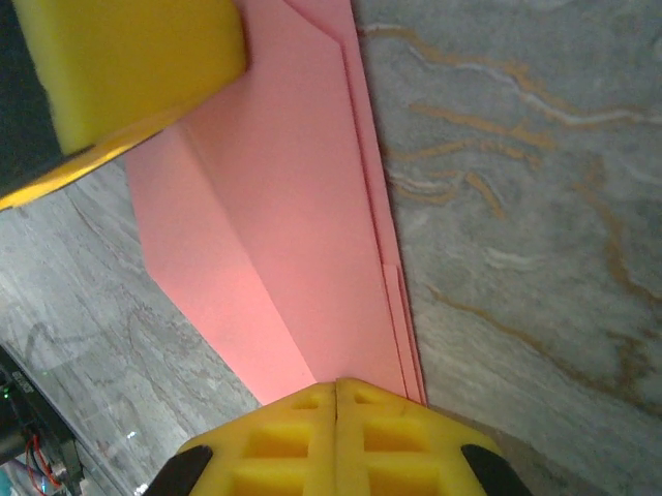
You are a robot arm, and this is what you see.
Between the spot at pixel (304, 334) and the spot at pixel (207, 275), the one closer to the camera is the spot at pixel (304, 334).
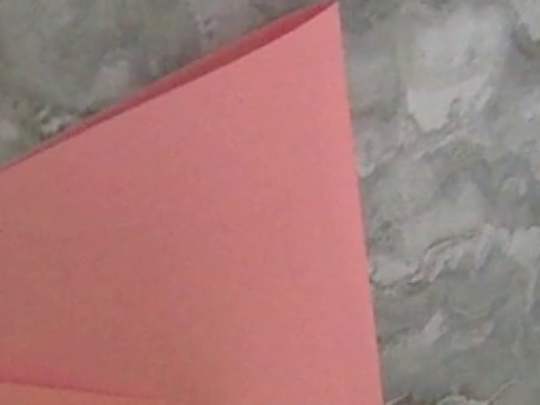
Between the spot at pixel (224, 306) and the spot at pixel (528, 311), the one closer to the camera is the spot at pixel (224, 306).
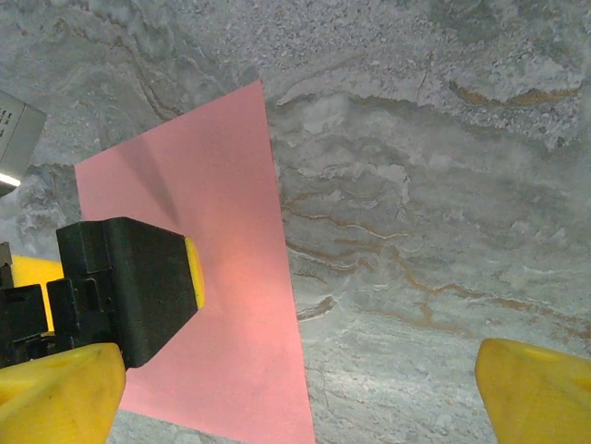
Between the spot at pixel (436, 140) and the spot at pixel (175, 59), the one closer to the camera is the spot at pixel (436, 140).
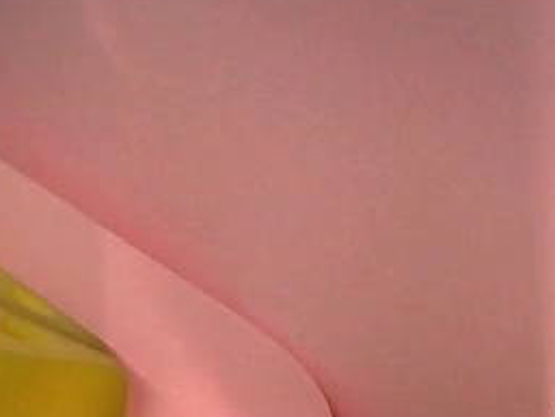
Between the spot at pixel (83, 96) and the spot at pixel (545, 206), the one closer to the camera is the spot at pixel (545, 206).
